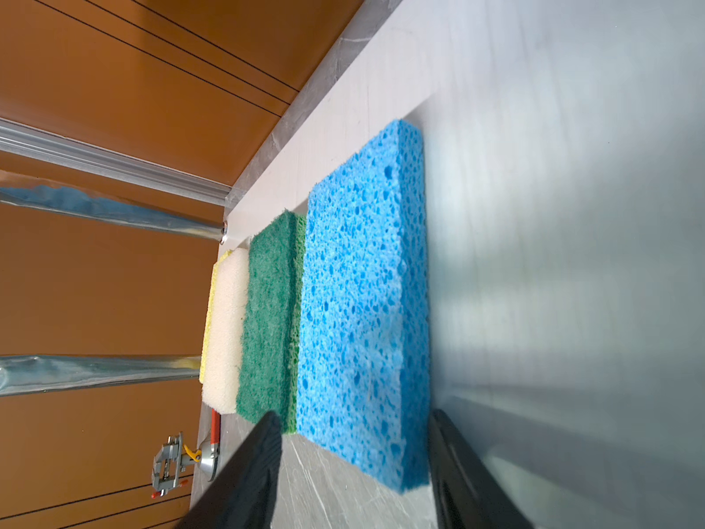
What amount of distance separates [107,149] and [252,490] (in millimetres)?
834

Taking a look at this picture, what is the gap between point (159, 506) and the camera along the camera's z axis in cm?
63.5

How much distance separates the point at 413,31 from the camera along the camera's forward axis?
141mm

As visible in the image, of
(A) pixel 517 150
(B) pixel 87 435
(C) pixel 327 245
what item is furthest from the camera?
(B) pixel 87 435

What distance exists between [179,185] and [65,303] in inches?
12.73

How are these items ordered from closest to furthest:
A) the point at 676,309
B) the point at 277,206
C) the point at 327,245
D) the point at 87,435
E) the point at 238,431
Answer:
the point at 676,309 < the point at 327,245 < the point at 277,206 < the point at 238,431 < the point at 87,435

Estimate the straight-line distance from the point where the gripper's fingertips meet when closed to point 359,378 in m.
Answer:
0.020

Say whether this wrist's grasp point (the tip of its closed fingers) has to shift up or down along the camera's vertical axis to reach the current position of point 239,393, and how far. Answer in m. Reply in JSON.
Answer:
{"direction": "down", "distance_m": 0.036}

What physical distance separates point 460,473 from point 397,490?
3.1 centimetres

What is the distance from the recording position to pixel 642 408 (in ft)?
0.206

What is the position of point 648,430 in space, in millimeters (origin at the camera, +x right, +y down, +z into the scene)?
(62, 32, 62)

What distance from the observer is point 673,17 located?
66 millimetres

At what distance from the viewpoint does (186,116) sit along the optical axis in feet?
1.822

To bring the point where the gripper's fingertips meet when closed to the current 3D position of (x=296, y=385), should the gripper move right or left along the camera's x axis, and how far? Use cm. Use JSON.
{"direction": "left", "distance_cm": 3.2}

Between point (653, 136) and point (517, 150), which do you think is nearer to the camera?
point (653, 136)

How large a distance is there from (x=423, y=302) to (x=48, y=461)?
795mm

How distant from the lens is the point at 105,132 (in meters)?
0.603

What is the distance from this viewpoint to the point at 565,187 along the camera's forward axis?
0.262 ft

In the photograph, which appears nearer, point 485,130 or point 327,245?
point 485,130

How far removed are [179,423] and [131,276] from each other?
0.320m

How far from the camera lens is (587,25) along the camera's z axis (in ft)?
0.263

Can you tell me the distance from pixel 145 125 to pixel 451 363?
28.28 inches

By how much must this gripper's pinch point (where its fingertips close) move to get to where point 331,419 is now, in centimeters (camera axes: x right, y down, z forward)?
(-1.0, 1.1, 2.9)

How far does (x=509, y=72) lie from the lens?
0.317ft

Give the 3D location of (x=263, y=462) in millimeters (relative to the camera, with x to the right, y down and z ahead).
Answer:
(-23, 49, 79)

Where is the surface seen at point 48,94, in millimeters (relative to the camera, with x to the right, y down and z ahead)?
(-527, -276, 511)
